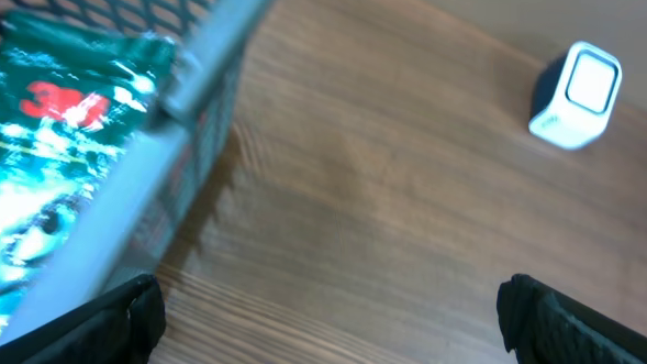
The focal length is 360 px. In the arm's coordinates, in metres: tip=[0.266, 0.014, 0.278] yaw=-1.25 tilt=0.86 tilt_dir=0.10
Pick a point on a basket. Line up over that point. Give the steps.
Basket: at (157, 188)
Going straight down, the gripper lands at: (259, 303)
Error right in the image ≈ -0.053 m
Error up in the image ≈ 0.031 m
Image right, in the arm's axes = (cos(yaw), sin(yaw)) = (cos(-1.25), sin(-1.25)) = (0.315, -0.949)
Image up, in the arm's axes = (-sin(yaw), cos(yaw)) = (0.949, 0.315)
Move = error right × image right + error up × image up = -0.053 × (0.315, -0.949) + 0.031 × (0.949, 0.315) = (0.013, 0.060) m
Goal = tip + move = (0.266, 0.014) + (0.013, 0.060) = (0.279, 0.074) m
Length of the move = √(0.013² + 0.060²) = 0.061 m
Already lined up (within 0.02 m)? 0.061 ≥ 0.02, so no
